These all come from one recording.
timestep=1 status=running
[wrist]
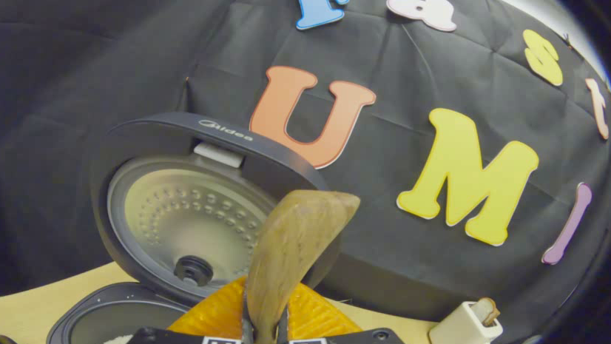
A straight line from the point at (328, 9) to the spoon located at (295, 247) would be ninety-five centimetres long.
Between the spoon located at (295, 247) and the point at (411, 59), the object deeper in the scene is the point at (411, 59).
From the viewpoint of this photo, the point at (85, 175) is fifty-eight centimetres away.
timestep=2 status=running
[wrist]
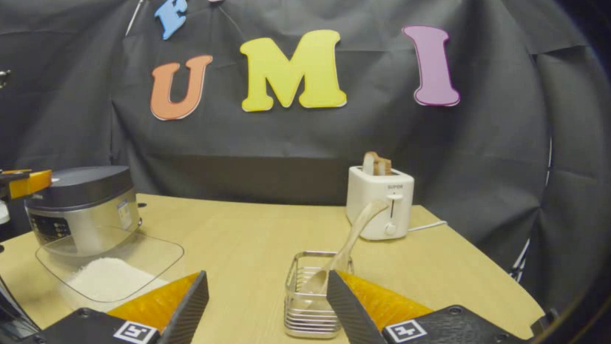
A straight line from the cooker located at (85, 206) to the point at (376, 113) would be seventy-seven centimetres long.
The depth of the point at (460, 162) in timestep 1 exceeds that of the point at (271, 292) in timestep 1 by forty-five centimetres.
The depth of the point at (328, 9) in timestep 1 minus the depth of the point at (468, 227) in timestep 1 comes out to twenty centimetres.
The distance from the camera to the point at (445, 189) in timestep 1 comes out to fifty-five centimetres.
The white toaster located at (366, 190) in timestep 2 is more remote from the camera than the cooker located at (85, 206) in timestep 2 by twenty-five centimetres.
